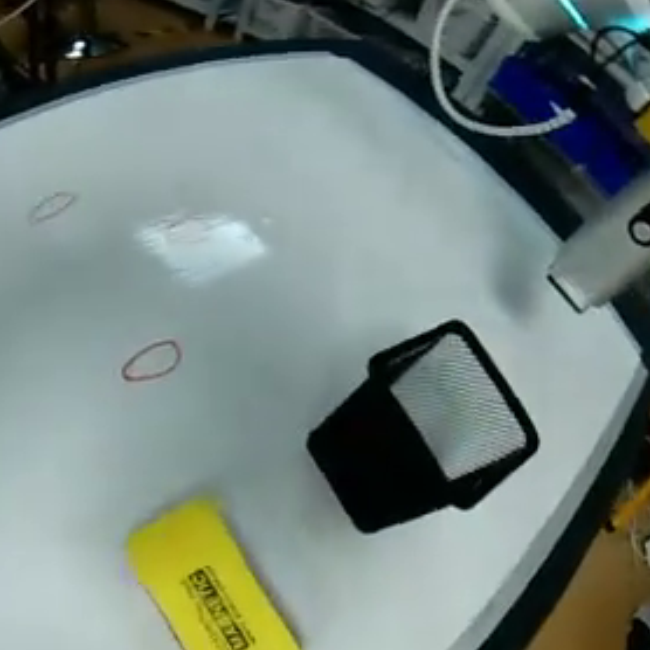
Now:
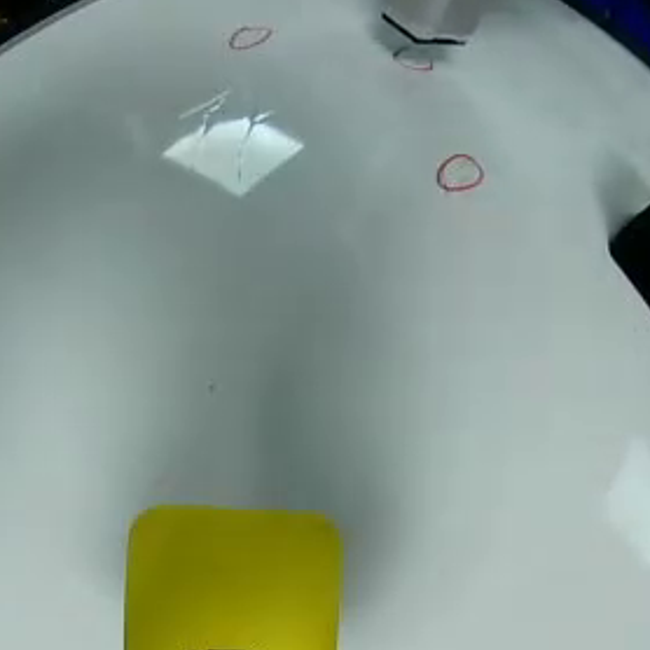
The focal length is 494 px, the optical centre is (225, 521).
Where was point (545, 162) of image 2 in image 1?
[276, 343]
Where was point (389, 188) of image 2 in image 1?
[72, 379]
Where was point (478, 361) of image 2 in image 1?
[79, 541]
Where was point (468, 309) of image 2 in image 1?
[89, 496]
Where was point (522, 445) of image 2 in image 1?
[100, 615]
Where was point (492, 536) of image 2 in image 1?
out of view
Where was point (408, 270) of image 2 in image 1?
[49, 457]
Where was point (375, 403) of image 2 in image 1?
out of view
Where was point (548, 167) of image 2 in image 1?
[275, 349]
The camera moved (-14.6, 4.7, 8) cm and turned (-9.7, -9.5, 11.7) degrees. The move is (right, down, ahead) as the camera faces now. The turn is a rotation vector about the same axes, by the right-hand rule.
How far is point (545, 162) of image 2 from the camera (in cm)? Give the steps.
Same point in image 1: (276, 343)
Lens distortion: too large to triangulate
Depth by eye ≈ 19.3 cm
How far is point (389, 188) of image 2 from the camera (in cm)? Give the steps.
Same point in image 1: (72, 379)
Lens distortion: too large to triangulate
Depth by eye ≈ 19.1 cm
